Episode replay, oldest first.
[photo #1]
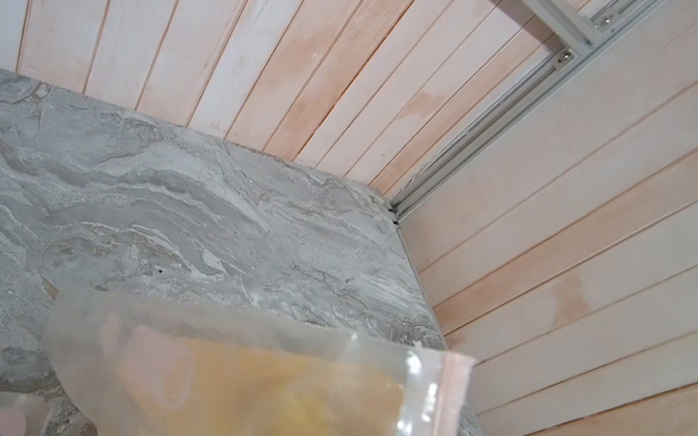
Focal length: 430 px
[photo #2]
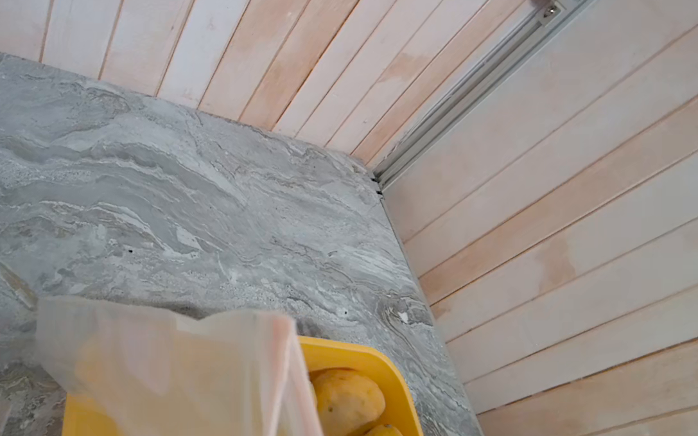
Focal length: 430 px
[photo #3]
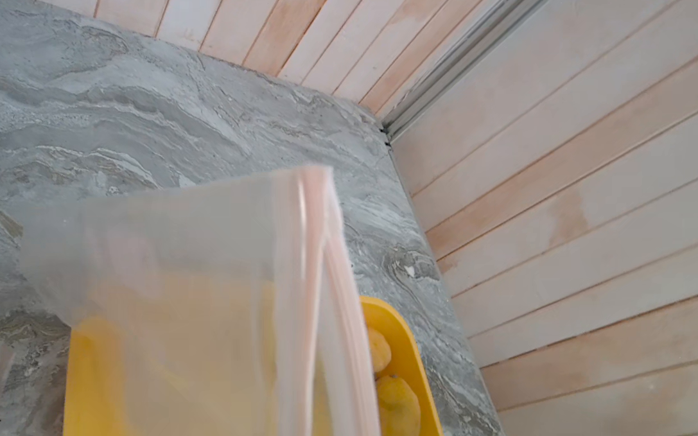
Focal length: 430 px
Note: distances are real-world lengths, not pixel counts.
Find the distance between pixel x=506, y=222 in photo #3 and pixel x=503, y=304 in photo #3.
11.9 cm.
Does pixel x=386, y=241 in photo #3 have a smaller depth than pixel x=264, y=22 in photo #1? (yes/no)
No.
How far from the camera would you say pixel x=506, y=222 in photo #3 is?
73.2 cm.
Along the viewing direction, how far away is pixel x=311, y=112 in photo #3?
68.8 cm.
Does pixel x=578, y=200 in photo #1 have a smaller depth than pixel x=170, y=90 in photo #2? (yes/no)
No.
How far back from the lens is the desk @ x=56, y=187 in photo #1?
40.6 cm.
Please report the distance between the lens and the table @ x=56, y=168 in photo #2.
40.0 cm.
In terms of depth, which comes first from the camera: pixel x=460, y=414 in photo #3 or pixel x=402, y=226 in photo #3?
Pixel x=460, y=414 in photo #3.
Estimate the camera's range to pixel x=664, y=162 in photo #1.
66.9 cm.
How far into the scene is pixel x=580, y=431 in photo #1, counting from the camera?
65.6 cm.
